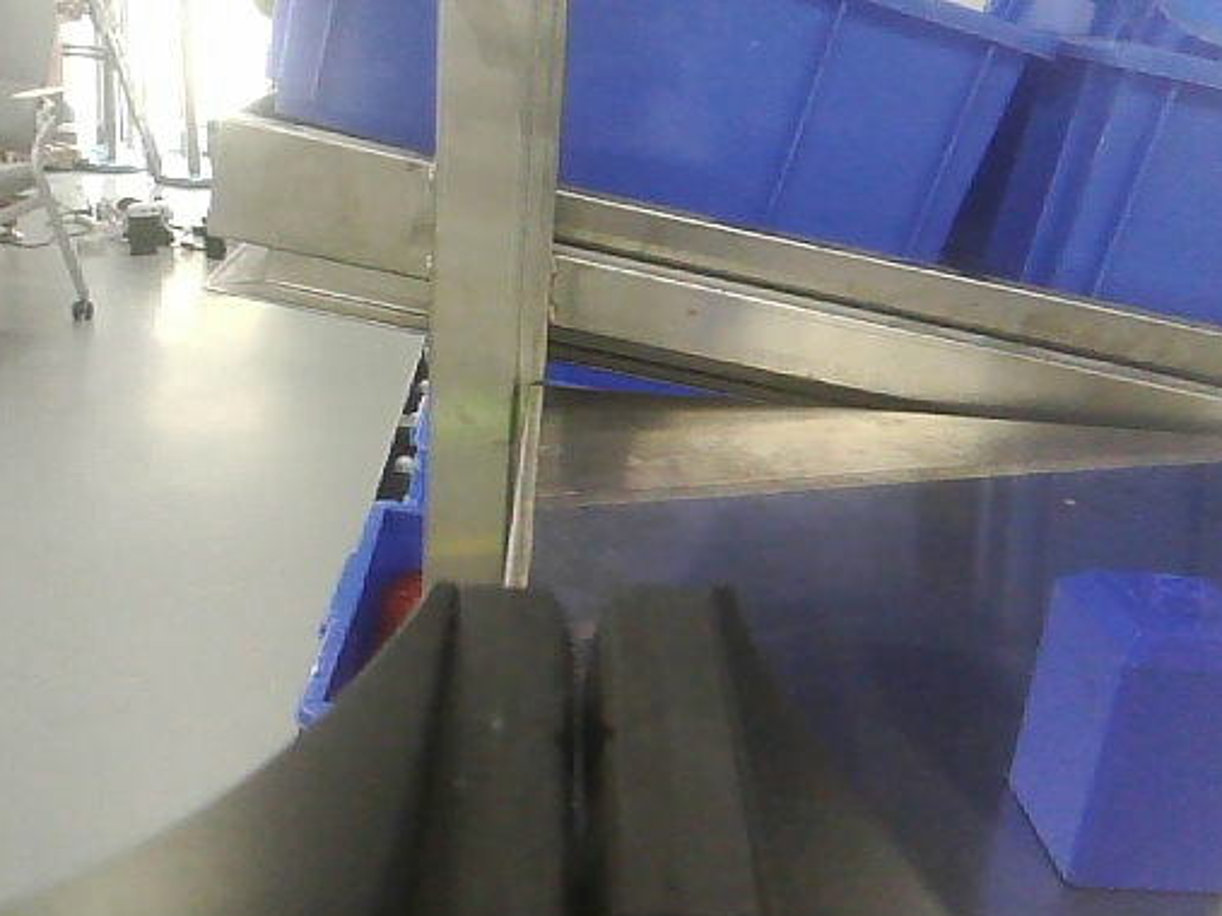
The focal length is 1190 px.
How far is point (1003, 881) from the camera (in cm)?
31.6
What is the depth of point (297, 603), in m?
1.722
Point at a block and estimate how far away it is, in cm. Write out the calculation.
Position in the image: (1150, 729)
Edge pixels: (1115, 887), (1186, 577)
Size in pixels = √((1186 - 1115)² + (887 - 577)²) = 318 px
True size ≈ 8.3 cm
Depth = focal length × true size / size in pixels = 1190 × 8.3 / 318 = 31.1 cm
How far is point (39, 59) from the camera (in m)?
2.681
